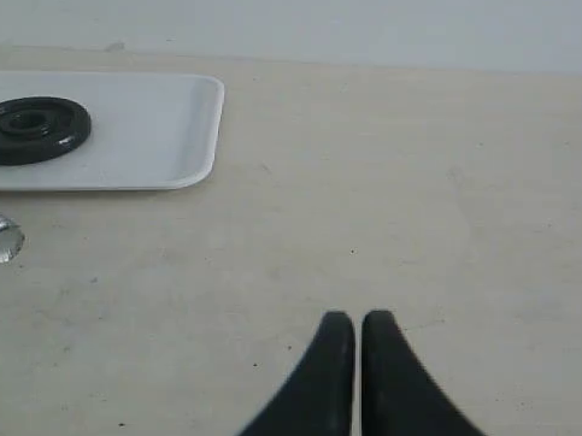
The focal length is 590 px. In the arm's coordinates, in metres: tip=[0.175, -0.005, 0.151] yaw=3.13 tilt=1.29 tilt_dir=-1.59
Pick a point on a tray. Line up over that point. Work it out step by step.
Tray: at (165, 128)
Going straight down, the gripper lands: below the picture
Offset right in the picture ≈ -0.162 m
Offset up in the picture ≈ 0.377 m
Picture right, in the arm's axes = (cos(yaw), sin(yaw)) = (cos(3.13), sin(3.13)) = (-1.000, 0.012)
Picture up, in the arm's axes = (-sin(yaw), cos(yaw)) = (-0.012, -1.000)
Move = offset right × picture right + offset up × picture up = -0.162 × (-1.000, 0.012) + 0.377 × (-0.012, -1.000) = (0.157, -0.379) m
Goal = tip + move = (0.175, -0.005) + (0.157, -0.379) = (0.332, -0.384) m
Distance to move = √(0.157² + (-0.379)²) = 0.410 m
Lined up to begin with (within 0.02 m)? 0.410 ≥ 0.02, so no
